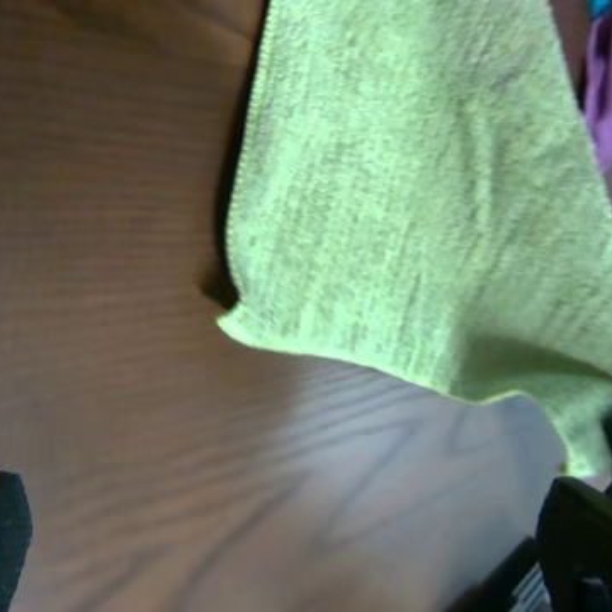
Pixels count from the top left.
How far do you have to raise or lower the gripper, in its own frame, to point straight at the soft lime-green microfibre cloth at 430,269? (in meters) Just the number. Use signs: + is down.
0.041
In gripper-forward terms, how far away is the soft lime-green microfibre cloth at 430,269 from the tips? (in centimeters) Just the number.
20.7
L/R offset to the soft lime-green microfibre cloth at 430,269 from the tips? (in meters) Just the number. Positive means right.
0.083
